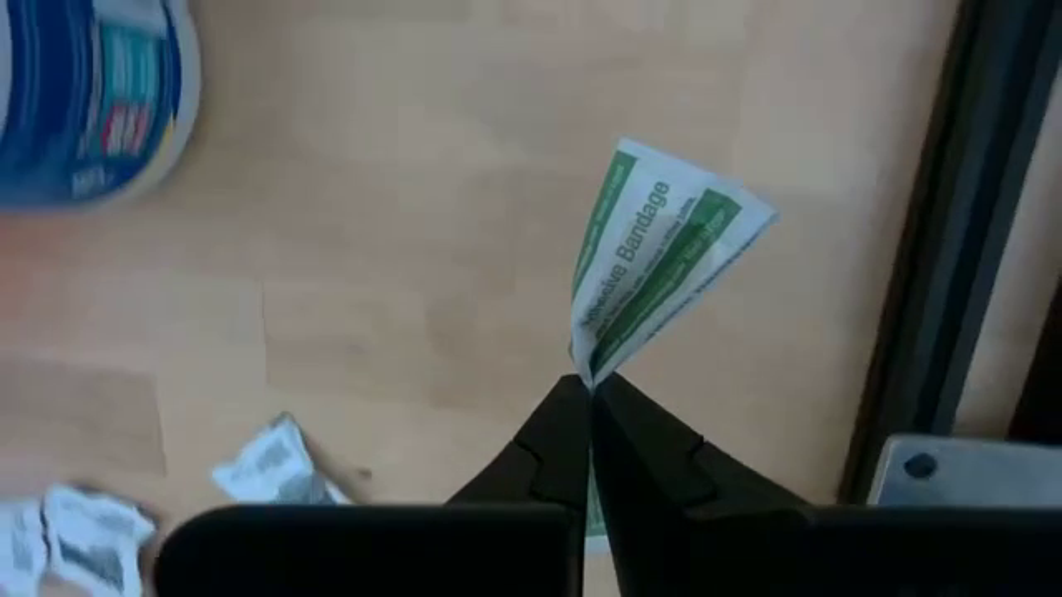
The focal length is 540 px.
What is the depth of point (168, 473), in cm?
23.7
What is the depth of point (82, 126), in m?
0.15
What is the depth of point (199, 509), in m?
0.24
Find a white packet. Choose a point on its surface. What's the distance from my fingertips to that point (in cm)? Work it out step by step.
Where the fingertips would meet: pixel (583, 392), depth ≈ 10.9 cm
White packet: pixel (102, 529), depth ≈ 24.6 cm
Ahead = object depth − fingertip depth = 24.6 − 10.9 = 13.7 cm
Right of the fingertips ≈ -20.9 cm
Down from the fingertips ≈ 8.7 cm
Distance = √(ahead² + right² + down²) = √(13.7² + (-20.9)² + 8.7²) = 26.5 cm
